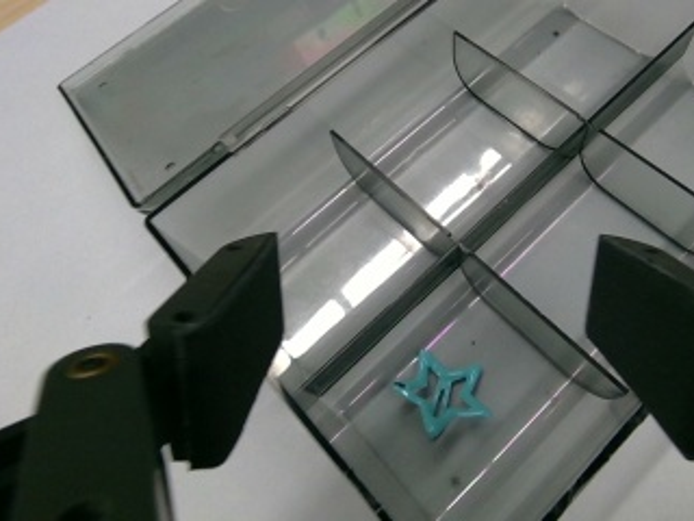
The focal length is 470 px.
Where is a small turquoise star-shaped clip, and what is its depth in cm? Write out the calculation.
Position in the image: (439, 411)
Opposite edges: (421, 355), (466, 418)
Apparent size = sqrt((466 - 421)**2 + (418 - 355)**2) = 77 px
True size ~ 2.3 cm
Distance from the camera = focal length * true size / apparent size = 470 * 2.3 / 77 = 14.0 cm
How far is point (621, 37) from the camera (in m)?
0.194
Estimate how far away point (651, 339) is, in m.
0.079
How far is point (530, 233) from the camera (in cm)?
16.3
